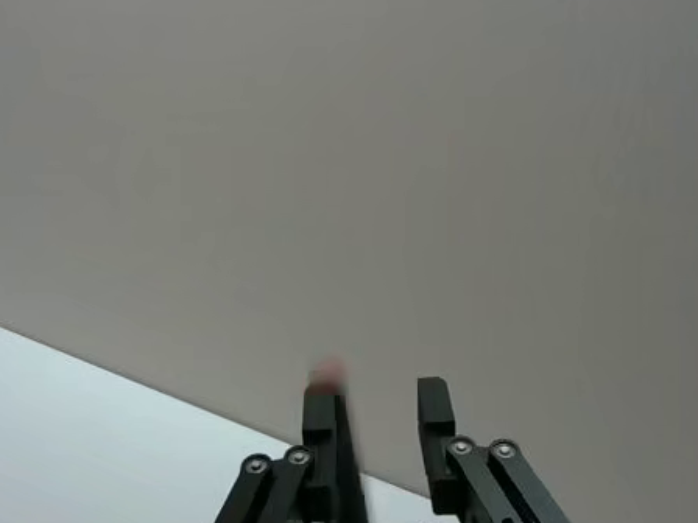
For point x=290, y=87 and point x=92, y=70, whose distance to the camera is larger? Answer in a sentence.
=> Point x=92, y=70 is the farther one.
How far is it from point x=290, y=87 over to point x=391, y=466? (in cm) Tell me briefly.
=> Close to 28.3 centimeters.
What's the camera depth reading for point x=145, y=435? (in cm) Tell me briefly.
=> Approximately 47.0 centimeters.
Depth of point x=432, y=30 from the viewer? (in cm) Tell me briefly.
=> 37.8 centimeters.
Looking at this photo, is point x=528, y=310 or point x=147, y=78 farther from where the picture was taken? Answer in a sentence.
=> The more distant is point x=147, y=78.
Check whether the distance from the camera to point x=391, y=466 is below 31 centimeters. Answer yes or no.
=> no
Measure how far point x=145, y=435 and point x=147, y=78 are from each other. (in cm) Tell me briefly.
=> Just about 27.3 centimeters.
